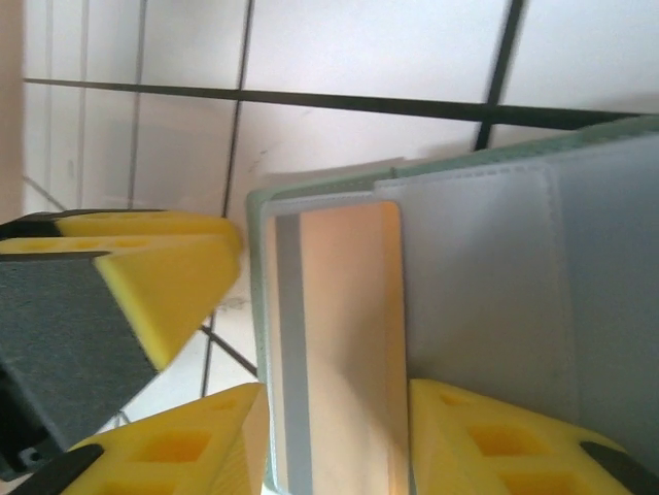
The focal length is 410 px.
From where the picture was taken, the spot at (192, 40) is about 0.178 m away.
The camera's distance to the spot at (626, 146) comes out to 0.069 m.
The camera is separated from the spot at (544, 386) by 0.080 m.
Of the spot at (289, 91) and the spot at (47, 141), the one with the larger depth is the spot at (47, 141).
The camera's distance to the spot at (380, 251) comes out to 0.098 m.
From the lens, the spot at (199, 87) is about 0.175 m away.
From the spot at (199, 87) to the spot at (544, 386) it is 0.168 m.
